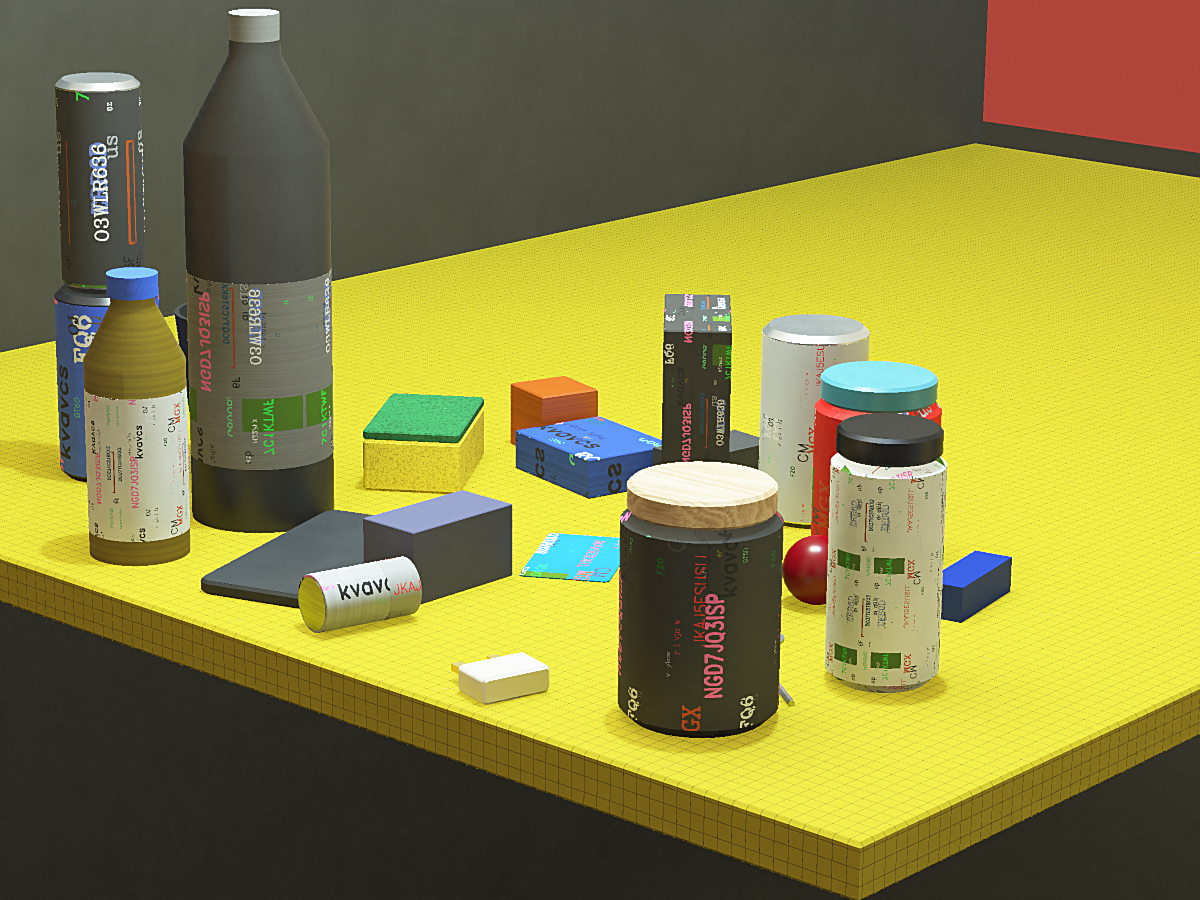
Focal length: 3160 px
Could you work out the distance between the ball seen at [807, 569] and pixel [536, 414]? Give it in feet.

1.2

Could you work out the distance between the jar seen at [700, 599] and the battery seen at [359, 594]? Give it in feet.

0.8

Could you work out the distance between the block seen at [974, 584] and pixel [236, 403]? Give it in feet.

1.5

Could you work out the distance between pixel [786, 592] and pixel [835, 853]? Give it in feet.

1.2

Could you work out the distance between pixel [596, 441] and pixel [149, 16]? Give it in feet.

1.9

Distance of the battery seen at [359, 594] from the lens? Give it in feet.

5.7

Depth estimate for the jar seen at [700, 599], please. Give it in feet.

5.2

